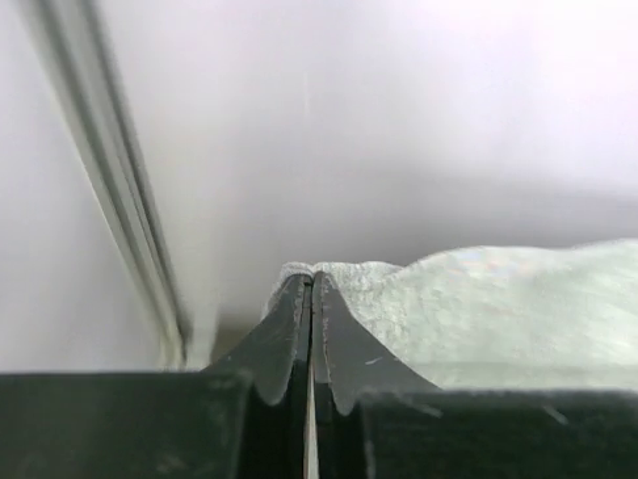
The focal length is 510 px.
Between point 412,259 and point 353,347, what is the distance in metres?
0.389

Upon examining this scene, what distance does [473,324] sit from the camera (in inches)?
14.36

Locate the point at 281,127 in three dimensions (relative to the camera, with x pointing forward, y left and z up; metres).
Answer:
(0.356, 0.026, 0.078)

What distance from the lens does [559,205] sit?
1.301 feet

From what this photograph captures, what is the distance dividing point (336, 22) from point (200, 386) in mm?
287

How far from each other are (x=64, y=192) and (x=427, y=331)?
26.4 cm

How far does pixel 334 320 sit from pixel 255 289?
0.442 metres

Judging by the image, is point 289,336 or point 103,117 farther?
point 103,117

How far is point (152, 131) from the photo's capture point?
0.369m

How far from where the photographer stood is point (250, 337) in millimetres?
97

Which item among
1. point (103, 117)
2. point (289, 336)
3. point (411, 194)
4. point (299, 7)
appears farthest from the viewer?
point (411, 194)

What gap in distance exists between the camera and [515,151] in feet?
1.168

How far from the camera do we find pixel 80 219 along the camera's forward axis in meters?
0.366

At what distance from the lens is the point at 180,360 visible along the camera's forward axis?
0.591m

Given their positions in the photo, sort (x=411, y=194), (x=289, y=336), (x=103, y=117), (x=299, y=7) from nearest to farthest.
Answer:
(x=289, y=336)
(x=299, y=7)
(x=103, y=117)
(x=411, y=194)

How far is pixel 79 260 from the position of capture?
0.373m

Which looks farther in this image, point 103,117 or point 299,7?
point 103,117

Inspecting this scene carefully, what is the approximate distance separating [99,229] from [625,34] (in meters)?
0.377

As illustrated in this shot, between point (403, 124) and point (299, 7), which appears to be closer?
point (299, 7)

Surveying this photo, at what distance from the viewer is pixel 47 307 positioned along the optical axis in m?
0.338

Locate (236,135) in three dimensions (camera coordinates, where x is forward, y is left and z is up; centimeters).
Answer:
(36.5, 5.9, 7.5)

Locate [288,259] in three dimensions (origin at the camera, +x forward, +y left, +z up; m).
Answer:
(0.489, 0.029, -0.018)

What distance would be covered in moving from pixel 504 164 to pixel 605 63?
0.305 feet
